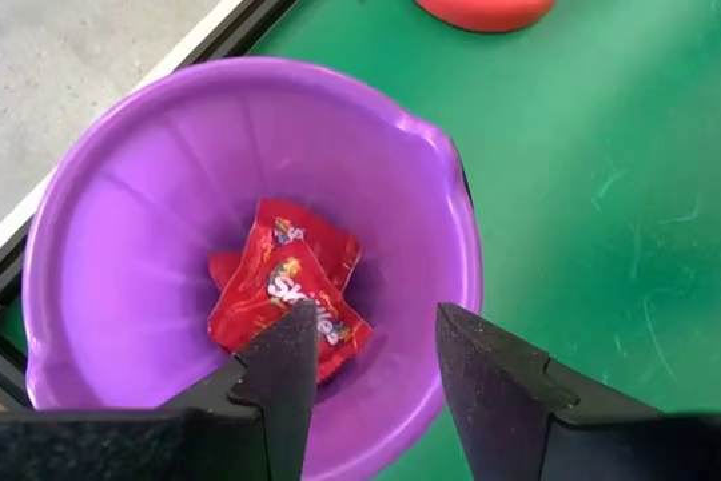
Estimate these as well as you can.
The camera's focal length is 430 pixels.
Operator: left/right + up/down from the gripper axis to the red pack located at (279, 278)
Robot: 4.2 centimetres left, 4.1 centimetres down.
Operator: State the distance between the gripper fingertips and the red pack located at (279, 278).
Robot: ~13.0 centimetres.
